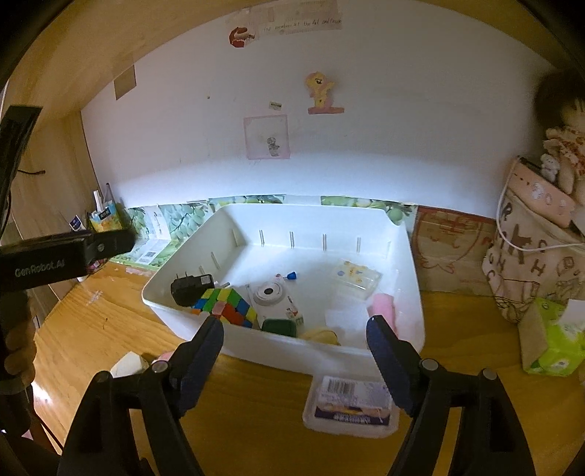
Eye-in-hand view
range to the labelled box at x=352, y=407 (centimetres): 15.6
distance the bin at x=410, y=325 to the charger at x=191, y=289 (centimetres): 26.0
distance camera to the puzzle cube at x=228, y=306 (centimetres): 23.5
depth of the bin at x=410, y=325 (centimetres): 19.0
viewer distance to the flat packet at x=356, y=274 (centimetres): 30.7
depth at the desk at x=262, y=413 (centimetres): 18.3
